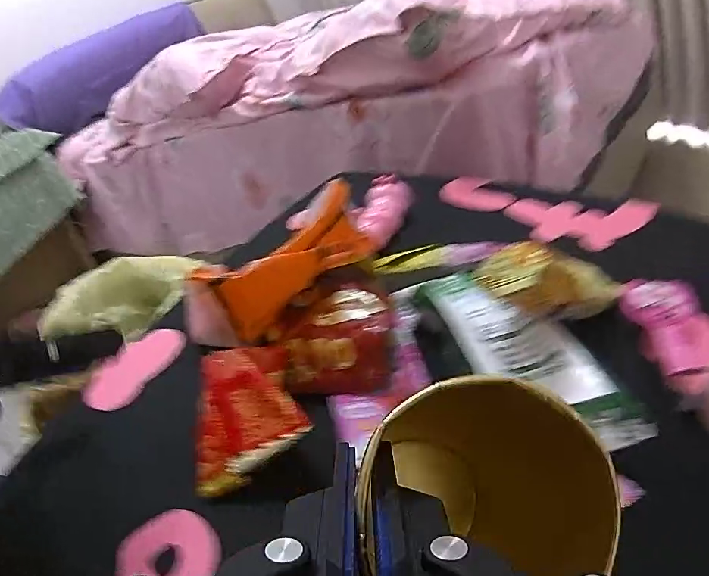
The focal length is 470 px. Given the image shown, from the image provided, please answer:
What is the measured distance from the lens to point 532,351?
220 millimetres

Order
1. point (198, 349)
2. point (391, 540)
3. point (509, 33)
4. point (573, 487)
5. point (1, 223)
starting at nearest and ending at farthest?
point (391, 540), point (573, 487), point (198, 349), point (509, 33), point (1, 223)

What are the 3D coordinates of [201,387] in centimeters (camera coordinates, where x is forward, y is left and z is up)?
(29.5, 10.2, -6.5)

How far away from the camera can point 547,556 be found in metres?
0.116

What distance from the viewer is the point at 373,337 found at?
255mm

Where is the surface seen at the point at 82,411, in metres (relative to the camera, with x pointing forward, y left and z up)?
(0.298, 0.203, -0.086)

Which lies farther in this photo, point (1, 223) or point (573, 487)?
point (1, 223)

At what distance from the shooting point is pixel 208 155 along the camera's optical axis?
88.7cm

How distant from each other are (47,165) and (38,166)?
0.145 feet

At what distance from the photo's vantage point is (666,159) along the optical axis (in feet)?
4.919

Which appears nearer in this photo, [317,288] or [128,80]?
[317,288]

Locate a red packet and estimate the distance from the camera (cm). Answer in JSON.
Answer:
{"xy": [245, 424], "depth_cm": 22.6}

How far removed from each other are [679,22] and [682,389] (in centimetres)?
210.4

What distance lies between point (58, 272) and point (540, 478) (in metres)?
2.271

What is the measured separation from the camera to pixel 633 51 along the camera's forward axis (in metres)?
1.034

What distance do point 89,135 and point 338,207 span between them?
169.1 cm

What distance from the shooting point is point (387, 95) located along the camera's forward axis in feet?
1.852

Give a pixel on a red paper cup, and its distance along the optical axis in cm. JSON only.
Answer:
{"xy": [510, 454], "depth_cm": 13.5}

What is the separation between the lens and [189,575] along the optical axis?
185 mm
